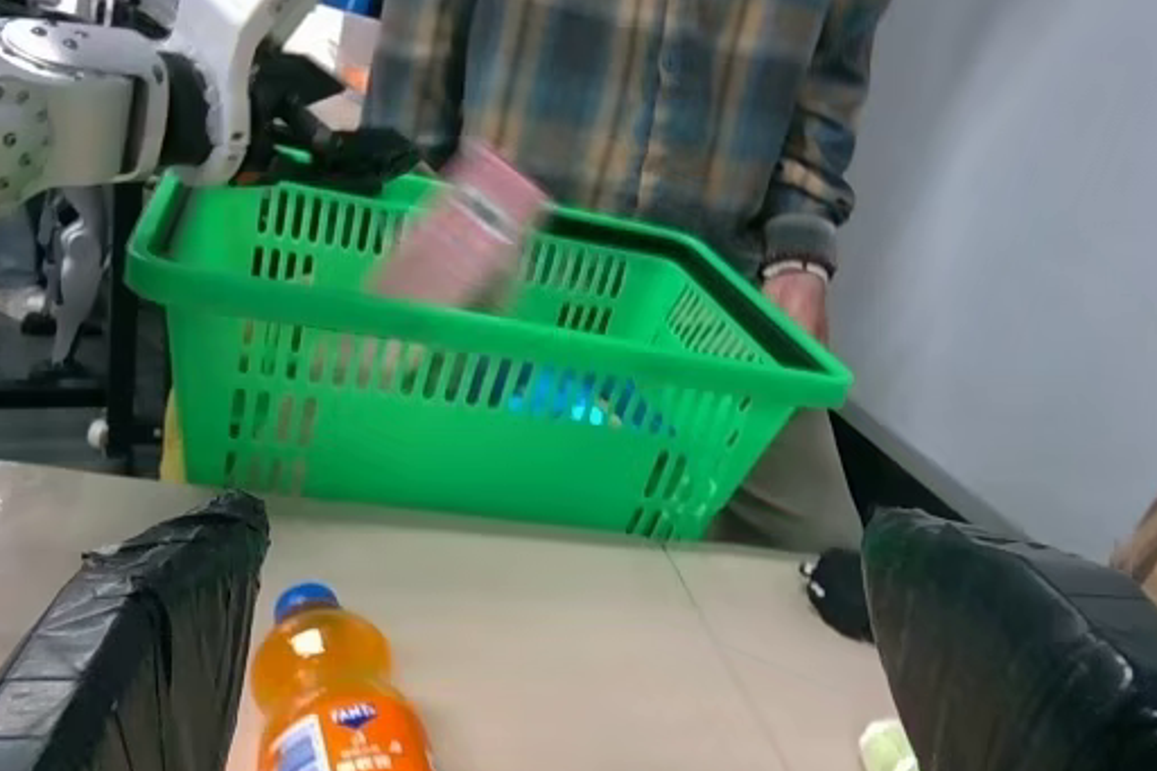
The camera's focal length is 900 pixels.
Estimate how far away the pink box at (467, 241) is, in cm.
51.0
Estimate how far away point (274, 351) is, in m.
0.457
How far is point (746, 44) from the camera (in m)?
0.812
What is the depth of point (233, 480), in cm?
49.8
